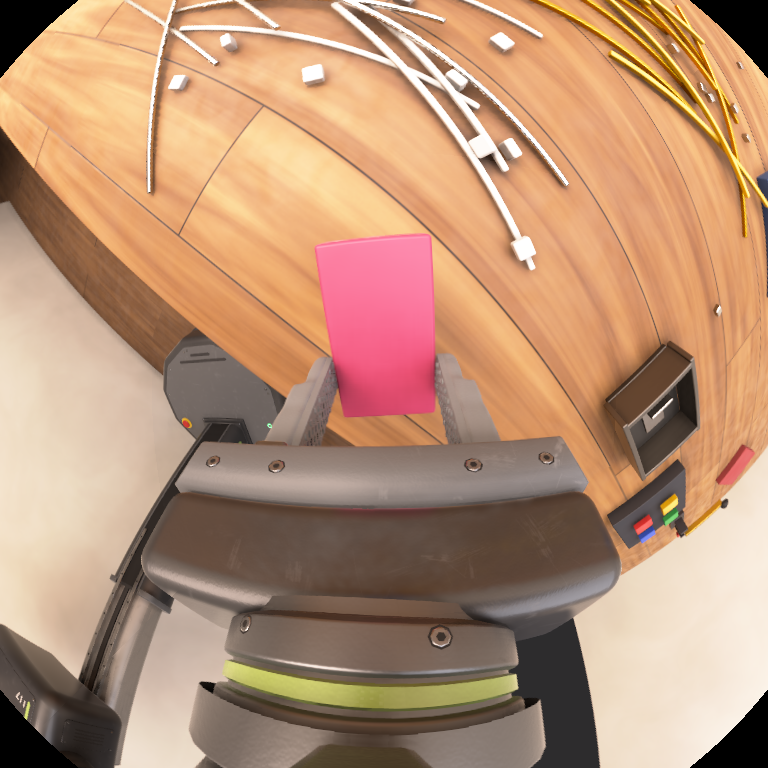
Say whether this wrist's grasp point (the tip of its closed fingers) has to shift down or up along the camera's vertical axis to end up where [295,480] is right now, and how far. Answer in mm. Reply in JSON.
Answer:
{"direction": "down", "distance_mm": 31}

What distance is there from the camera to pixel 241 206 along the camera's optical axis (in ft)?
0.644

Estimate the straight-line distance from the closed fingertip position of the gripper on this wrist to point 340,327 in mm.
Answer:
36

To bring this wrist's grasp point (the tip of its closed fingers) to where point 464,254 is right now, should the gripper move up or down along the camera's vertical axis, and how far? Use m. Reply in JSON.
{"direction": "up", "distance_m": 0.097}

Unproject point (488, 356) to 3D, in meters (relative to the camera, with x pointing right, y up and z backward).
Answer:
(0.097, 0.026, -0.262)

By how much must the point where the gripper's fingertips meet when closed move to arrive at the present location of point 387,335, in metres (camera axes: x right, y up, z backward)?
(0.001, 0.017, 0.016)

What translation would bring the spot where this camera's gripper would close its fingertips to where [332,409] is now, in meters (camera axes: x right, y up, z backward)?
(-0.053, -0.033, -0.134)

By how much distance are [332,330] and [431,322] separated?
5.0 cm

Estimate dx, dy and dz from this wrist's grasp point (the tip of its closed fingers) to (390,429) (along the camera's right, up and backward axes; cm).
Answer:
(0.6, -5.5, -14.5)

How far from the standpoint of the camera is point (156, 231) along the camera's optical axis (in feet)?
0.657

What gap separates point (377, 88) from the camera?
0.146 metres

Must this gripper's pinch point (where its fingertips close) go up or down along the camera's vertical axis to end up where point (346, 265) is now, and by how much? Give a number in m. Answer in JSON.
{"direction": "up", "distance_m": 0.048}

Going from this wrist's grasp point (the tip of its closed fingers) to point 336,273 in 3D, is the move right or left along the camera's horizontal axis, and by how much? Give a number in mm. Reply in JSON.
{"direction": "left", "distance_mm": 23}

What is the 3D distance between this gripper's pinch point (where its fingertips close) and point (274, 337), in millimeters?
144

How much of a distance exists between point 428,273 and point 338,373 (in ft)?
0.233

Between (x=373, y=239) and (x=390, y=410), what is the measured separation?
95 millimetres

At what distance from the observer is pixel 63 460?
1.870ft

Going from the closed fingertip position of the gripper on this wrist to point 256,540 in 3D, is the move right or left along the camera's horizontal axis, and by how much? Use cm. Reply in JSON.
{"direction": "left", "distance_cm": 2.7}

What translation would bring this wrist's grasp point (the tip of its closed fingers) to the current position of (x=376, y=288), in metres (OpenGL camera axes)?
(-0.004, 0.038, 0.028)

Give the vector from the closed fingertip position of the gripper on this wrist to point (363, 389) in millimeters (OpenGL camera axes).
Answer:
(-12, -10, -1)
